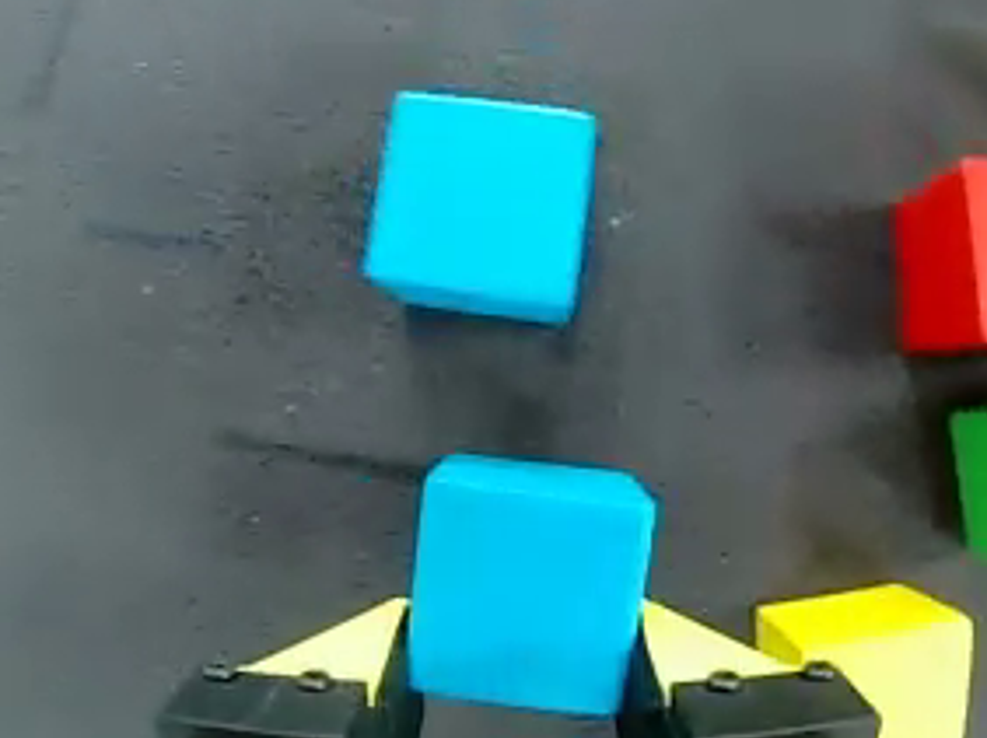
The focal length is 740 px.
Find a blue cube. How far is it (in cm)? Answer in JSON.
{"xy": [533, 550], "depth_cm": 9.2}
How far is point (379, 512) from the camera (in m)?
0.135
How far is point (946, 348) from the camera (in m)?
0.115
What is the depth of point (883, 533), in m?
0.129
